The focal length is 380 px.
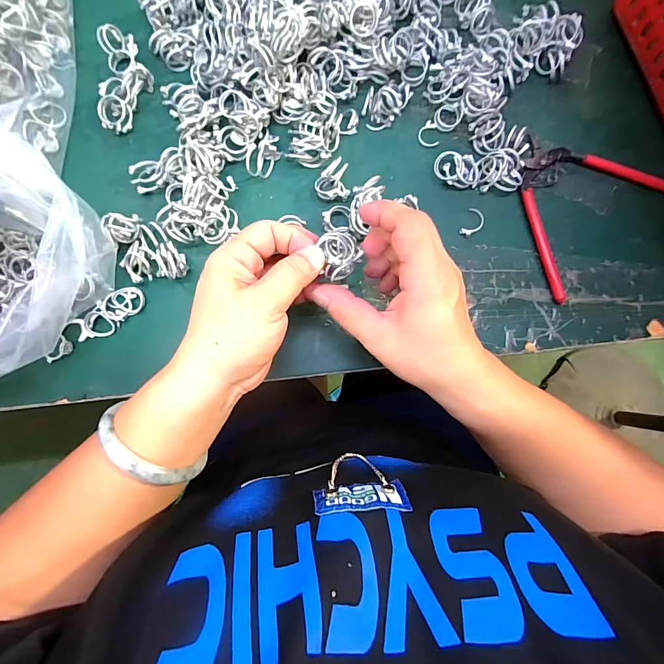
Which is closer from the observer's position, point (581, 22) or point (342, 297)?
point (342, 297)

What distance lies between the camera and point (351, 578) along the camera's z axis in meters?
0.171

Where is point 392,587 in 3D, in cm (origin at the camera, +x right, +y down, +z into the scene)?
(2.8, 11.8, 17.4)

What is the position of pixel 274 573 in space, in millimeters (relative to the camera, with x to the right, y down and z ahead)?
(-26, 109, 171)

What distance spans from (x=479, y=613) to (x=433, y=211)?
27.8cm

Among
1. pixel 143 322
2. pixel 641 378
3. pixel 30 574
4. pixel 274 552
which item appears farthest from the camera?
pixel 641 378

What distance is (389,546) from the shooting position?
0.611 ft

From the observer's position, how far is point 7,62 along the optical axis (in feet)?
1.019

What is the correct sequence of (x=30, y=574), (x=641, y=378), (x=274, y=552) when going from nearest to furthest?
(x=274, y=552) < (x=30, y=574) < (x=641, y=378)

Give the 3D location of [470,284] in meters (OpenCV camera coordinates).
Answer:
(0.117, -0.040, 0.318)

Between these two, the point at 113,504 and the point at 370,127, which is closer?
the point at 113,504

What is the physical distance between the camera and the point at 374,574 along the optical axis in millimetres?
177

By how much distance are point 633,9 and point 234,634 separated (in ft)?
1.731

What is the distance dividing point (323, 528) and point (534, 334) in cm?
23.5

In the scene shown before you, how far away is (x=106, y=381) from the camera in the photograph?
0.301 m

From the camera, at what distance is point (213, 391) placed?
212 millimetres

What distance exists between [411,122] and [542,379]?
918 mm

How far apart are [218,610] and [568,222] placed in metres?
0.369

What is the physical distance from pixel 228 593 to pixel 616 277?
14.42 inches

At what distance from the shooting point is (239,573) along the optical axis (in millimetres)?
171

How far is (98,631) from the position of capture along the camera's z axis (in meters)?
0.167

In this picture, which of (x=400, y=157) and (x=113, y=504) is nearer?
(x=113, y=504)

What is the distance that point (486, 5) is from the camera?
0.329 m
